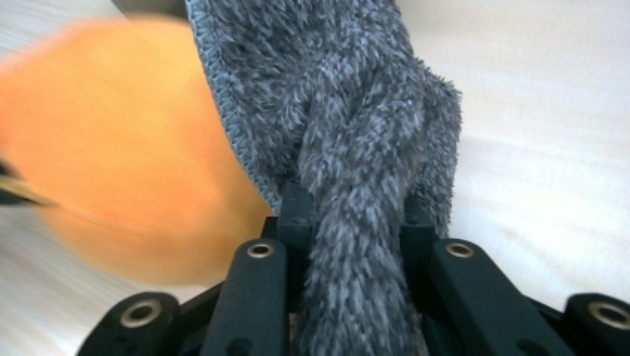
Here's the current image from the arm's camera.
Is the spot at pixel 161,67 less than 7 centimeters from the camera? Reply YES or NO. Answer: NO
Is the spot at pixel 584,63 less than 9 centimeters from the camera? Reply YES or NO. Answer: NO
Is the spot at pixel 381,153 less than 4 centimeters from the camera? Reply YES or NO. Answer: NO
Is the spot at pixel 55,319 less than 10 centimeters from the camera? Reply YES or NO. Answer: NO
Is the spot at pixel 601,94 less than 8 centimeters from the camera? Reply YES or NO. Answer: NO
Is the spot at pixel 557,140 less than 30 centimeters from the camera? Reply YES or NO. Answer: YES
